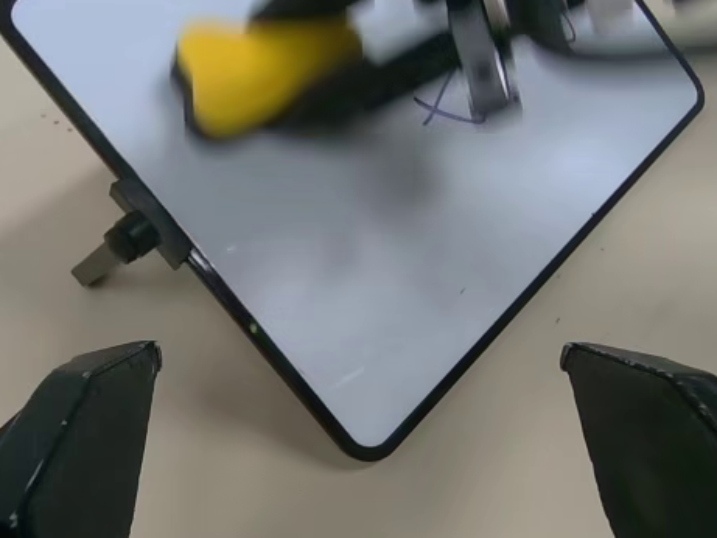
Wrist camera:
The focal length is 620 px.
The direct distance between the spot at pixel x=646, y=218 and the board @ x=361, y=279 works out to 5.7 inches.
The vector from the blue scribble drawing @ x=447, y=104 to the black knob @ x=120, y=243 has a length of 5.8 inches.
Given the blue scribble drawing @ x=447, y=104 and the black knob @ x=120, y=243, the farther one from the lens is the blue scribble drawing.
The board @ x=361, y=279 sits 8.9 inches from the camera.
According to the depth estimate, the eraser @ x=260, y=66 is 8.2 inches from the camera.
